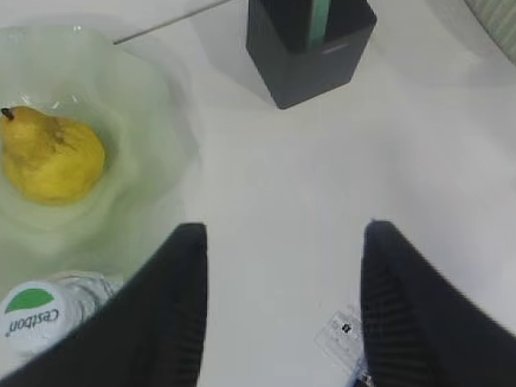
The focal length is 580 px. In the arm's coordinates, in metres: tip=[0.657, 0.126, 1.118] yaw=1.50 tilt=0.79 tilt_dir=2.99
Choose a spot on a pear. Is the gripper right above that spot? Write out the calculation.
Pear: at (52, 154)
Spot straight below the gripper: (239, 339)
Gap right in the picture ≈ -0.137 m
Gap up in the picture ≈ 0.116 m
Picture right, in the arm's axes = (cos(yaw), sin(yaw)) = (cos(1.50), sin(1.50)) = (0.071, 0.997)
Picture up, in the arm's axes = (-sin(yaw), cos(yaw)) = (-0.997, 0.071)
Move = gap right × picture right + gap up × picture up = -0.137 × (0.071, 0.997) + 0.116 × (-0.997, 0.071) = (-0.125, -0.128) m
Target = tip + move = (0.657, 0.126) + (-0.125, -0.128) = (0.532, -0.002) m
Length of the move = √((-0.125)² + (-0.128)²) = 0.179 m
Lined up (within 0.02 m)? 0.179 ≥ 0.02, so no
